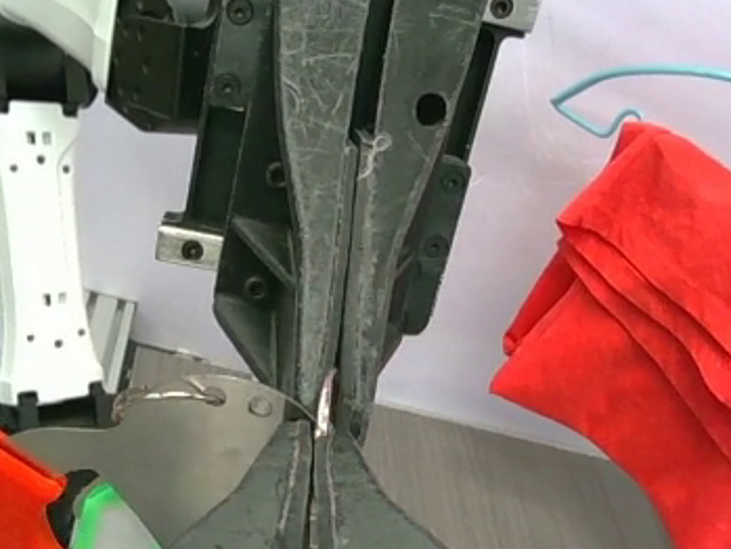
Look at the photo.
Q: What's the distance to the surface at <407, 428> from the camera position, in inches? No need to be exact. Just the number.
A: 35
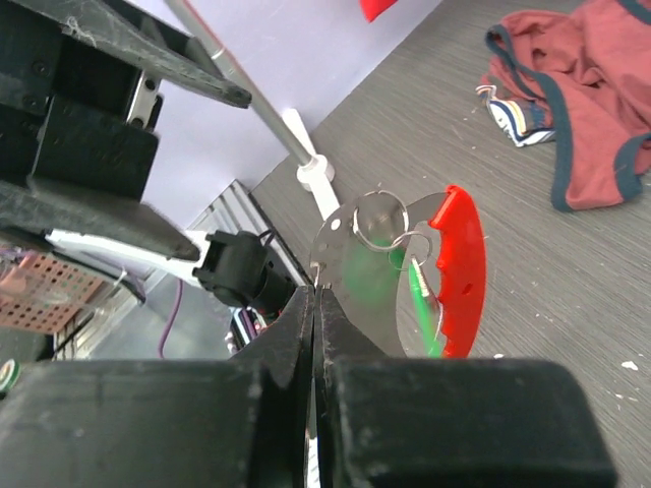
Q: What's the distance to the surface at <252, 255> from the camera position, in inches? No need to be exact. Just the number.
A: 19
